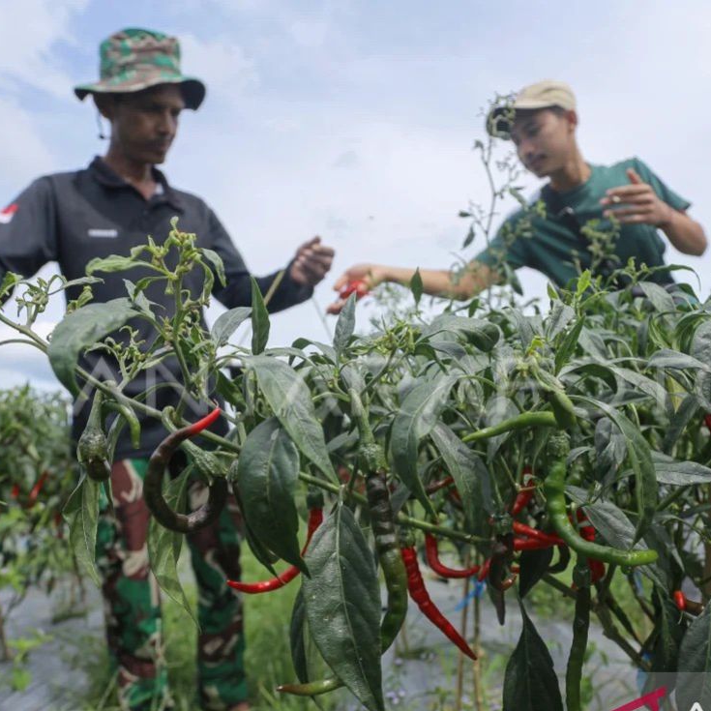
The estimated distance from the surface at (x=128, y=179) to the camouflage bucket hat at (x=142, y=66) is twenty-seven centimetres.
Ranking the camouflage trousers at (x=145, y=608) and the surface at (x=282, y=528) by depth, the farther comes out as the camouflage trousers at (x=145, y=608).
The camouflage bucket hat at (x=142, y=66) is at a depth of one hundred ninety-five centimetres.
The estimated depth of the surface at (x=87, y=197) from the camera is one hundred ninety-three centimetres.
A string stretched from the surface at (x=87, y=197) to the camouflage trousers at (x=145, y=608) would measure ninety-six centimetres.
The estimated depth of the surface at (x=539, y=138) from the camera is one hundred ninety-nine centimetres.
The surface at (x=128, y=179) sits two hundred two centimetres from the camera.
